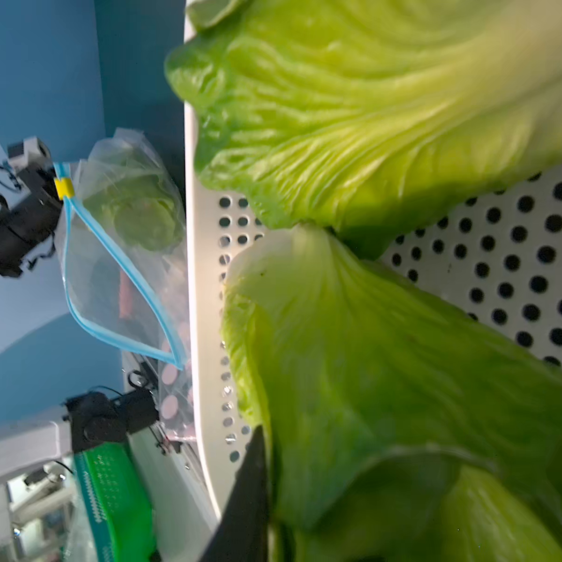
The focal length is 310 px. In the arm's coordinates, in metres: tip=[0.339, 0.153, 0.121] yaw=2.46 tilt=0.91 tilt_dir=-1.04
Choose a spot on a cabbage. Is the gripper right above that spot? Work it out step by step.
Cabbage: at (374, 110)
Where the gripper would land: (448, 345)
Error right in the image ≈ 0.018 m (as if seen from straight overhead; perspective puts the point's pixel left of the landing spot)
Error up in the image ≈ 0.086 m
Image right, in the arm's axes = (cos(yaw), sin(yaw)) = (cos(2.46), sin(2.46)) = (-0.777, 0.630)
Image up, in the arm's axes = (-sin(yaw), cos(yaw)) = (-0.630, -0.777)
Move = error right * image right + error up * image up = 0.018 * (-0.777, 0.630) + 0.086 * (-0.630, -0.777) = (-0.068, -0.055) m
Goal = tip + move = (0.339, 0.153) + (-0.068, -0.055) = (0.271, 0.098) m
Length of the move = sqrt((-0.068)^2 + (-0.055)^2) = 0.087 m
Lined up (within 0.02 m)? 0.087 >= 0.02, so no
